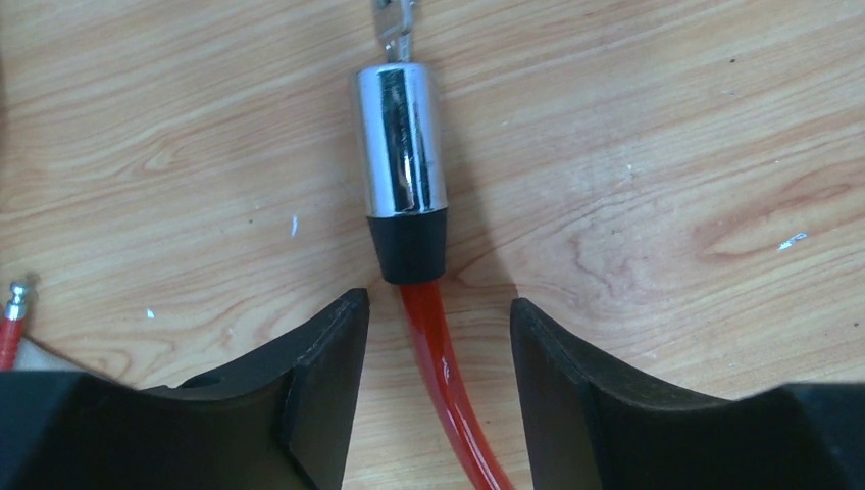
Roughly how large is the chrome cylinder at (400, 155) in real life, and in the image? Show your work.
Actual span ≈ 4.1 cm
Endpoints: (392, 63), (406, 215)
Span in the image = √((406 - 392)² + (215 - 63)²) = 153 px
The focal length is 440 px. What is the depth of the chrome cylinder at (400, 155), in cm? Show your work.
Distance = focal length · actual span / span in the image = 440 · 4.1 / 153 = 11.8 cm
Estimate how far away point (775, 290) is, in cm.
14.9
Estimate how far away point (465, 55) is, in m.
0.132
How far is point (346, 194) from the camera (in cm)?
14.4
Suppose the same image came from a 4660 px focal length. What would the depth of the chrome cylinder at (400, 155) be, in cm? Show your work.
Distance = focal length · actual span / span in the image = 4660 · 4.1 / 153 = 124.9 cm
